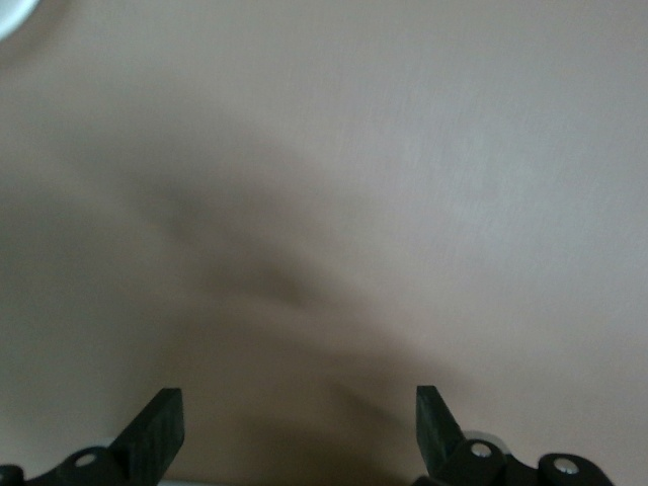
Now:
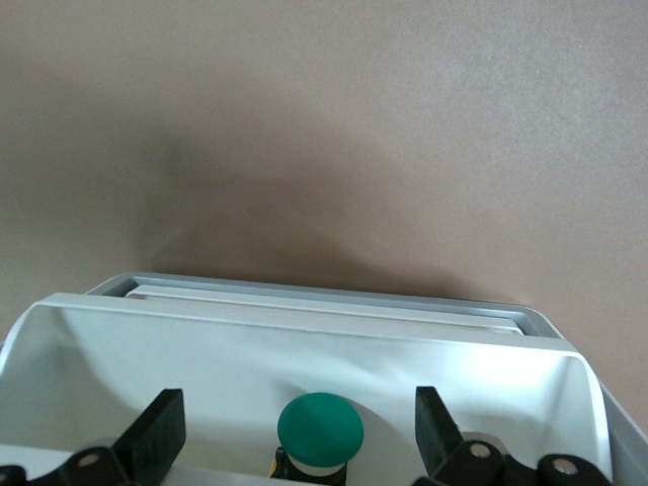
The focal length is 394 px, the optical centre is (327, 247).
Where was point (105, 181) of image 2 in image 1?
[80, 393]
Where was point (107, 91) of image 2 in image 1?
[91, 320]
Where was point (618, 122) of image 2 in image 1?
[532, 370]
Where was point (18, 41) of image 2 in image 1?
[6, 274]
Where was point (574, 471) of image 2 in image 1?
on the gripper
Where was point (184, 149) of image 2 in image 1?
[163, 371]
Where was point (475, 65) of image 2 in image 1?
[421, 323]
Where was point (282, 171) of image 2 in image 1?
[255, 394]
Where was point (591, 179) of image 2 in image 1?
[515, 410]
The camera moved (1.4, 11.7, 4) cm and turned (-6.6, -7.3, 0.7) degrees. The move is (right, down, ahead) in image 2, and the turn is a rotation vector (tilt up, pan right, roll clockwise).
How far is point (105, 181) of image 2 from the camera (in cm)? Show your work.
Match in image 1: (80, 393)
Lens distortion: small
Without the rotation = (80, 393) rotated by (6.6, 7.3, -0.7) degrees = (153, 338)
Shift in y = 338 - 181 = 157 px
Pixels from centre = 338 - 247 = 91 px
Depth = (focal length × move down - pixels from centre × move ahead) / shift = (394 × 11.7 - 91 × 4) / 157 = (4609.8 - 364) / 157 = 4245.8 / 157 = 27.0 cm
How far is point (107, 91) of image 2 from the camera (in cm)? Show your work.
Match in image 1: (91, 320)
Lens distortion: small
Without the rotation = (91, 320) rotated by (6.6, 7.3, -0.7) degrees = (158, 273)
Shift in y = 273 - 91 = 182 px
Pixels from centre = 273 - 247 = 26 px
Depth = (focal length × move down - pixels from centre × move ahead) / shift = (394 × 11.7 - 26 × 4) / 182 = (4609.8 - 104) / 182 = 4505.8 / 182 = 24.8 cm
